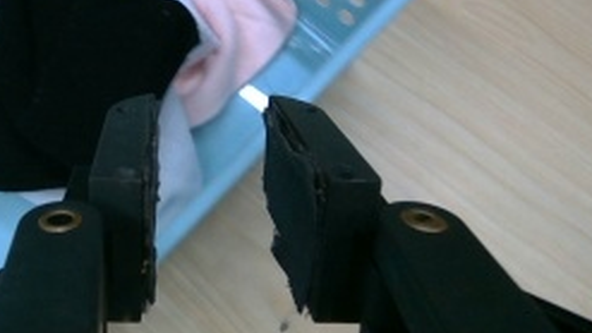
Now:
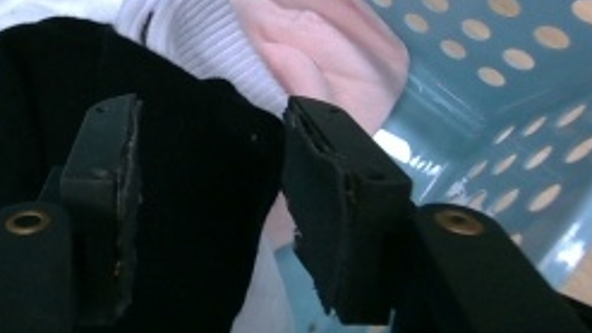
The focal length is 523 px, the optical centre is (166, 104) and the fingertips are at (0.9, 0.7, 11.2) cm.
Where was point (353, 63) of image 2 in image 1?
[255, 9]
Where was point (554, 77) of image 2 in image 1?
[375, 7]
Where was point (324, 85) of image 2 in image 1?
[234, 22]
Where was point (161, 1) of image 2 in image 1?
out of view
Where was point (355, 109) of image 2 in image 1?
[257, 40]
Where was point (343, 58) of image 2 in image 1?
[249, 5]
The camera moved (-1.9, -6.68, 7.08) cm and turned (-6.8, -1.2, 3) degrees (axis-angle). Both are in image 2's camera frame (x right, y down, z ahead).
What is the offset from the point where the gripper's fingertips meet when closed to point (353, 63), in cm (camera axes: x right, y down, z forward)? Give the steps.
Match in image 1: (255, 9)
Lens distortion: small
With the camera's turn undone = (255, 9) rotated by (6.8, 1.2, -3) degrees = (262, -62)
Disparity in y = -62 - 63 = -125 px
Pixels from centre = -62 - 104 = -166 px
Depth = (focal length × move down - pixels from centre × move ahead) / disparity = (523 × (-6.68) - (-166) × 7.08) / (-125) = (-3493.64 - (-1175.28)) / (-125) = -2318.36 / (-125) = 18.5 cm
Right of the camera = (x - centre x) × depth / focal length = (353 - 166) × 18.5 / 523 = 6.6 cm
Down from the camera = (y - centre y) × depth / focal length = (63 - 104) × 18.5 / 523 = -1.5 cm
From the fingertips = (right, down, depth) - fingertips = (6.6, -1.5, 18.5) - (0.9, 0.7, 11.2) = (5.7, -2.2, 7.3) cm
If I closed now, would that point be between the fingertips? no
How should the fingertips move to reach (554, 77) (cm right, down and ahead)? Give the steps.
Match in image 1: (375, 7)
Lens distortion: small
With the camera's turn undone = (375, 7) rotated by (6.8, 1.2, -3) degrees = (387, -72)
Disparity in x = 387 - 554 = -167 px
Pixels from centre = 387 - 166 = 221 px
Depth = (focal length × move right - pixels from centre × move ahead) / disparity = (523 × (-1.9) - 221 × 7.08) / (-167) = (-993.7 - 1564.68) / (-167) = -2558.38 / (-167) = 15.3 cm
Right of the camera = (x - centre x) × depth / focal length = (554 - 166) × 15.3 / 523 = 11.4 cm
Down from the camera = (y - centre y) × depth / focal length = (77 - 104) × 15.3 / 523 = -0.8 cm
From the fingertips = (right, down, depth) - fingertips = (11.4, -0.8, 15.3) - (0.9, 0.7, 11.2) = (10.5, -1.5, 4.1) cm
If I closed now, would that point be between the fingertips? no
